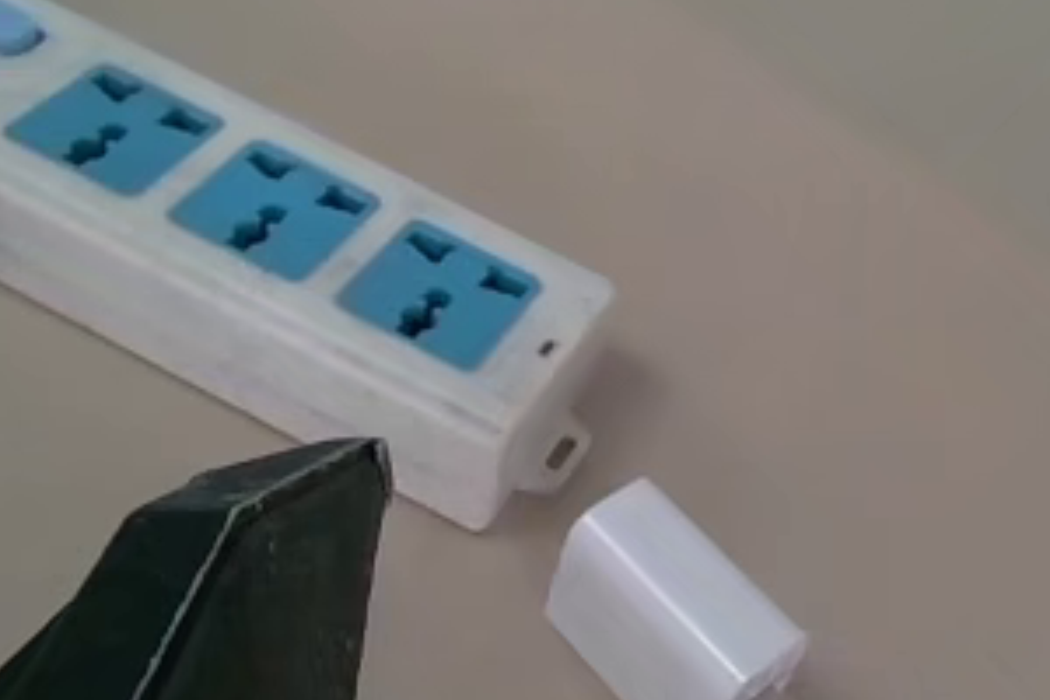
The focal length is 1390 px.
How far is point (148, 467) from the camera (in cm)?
28.8
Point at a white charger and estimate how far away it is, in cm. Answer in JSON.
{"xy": [687, 638], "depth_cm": 25.5}
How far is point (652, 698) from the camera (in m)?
0.268
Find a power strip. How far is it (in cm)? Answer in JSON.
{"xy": [306, 281], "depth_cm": 28.1}
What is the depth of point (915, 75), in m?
0.456
